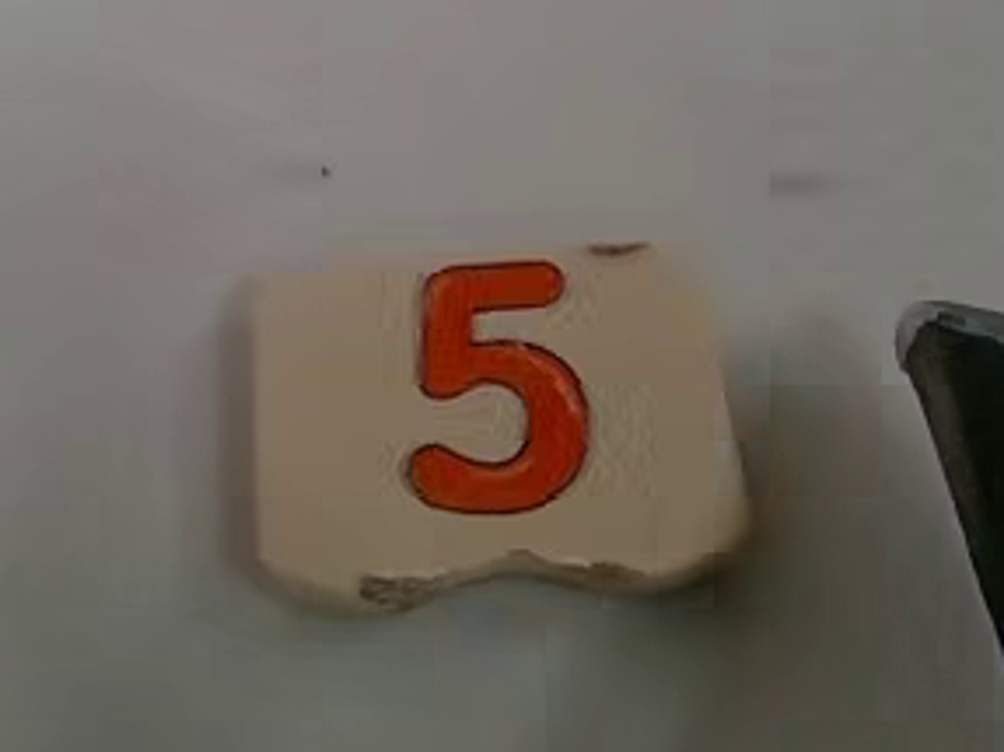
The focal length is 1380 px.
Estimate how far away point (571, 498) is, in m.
0.098
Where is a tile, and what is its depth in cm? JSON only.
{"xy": [502, 431], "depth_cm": 10.1}
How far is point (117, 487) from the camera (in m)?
0.104
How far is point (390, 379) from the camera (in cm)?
10.4
